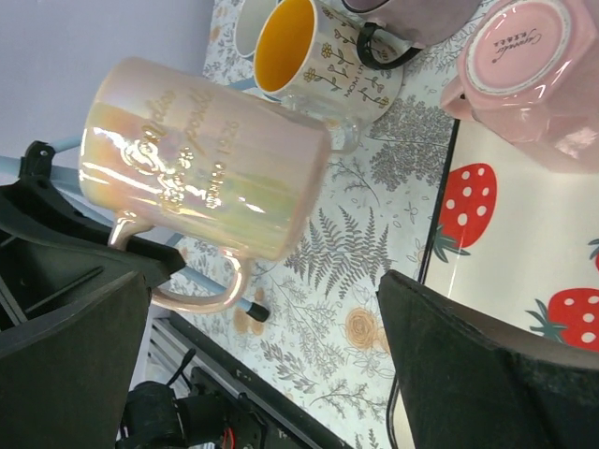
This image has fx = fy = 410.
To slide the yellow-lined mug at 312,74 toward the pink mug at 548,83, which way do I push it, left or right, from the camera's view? Right
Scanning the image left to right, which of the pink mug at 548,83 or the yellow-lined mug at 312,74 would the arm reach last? The pink mug
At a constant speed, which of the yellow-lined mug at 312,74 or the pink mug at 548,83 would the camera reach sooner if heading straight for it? The pink mug
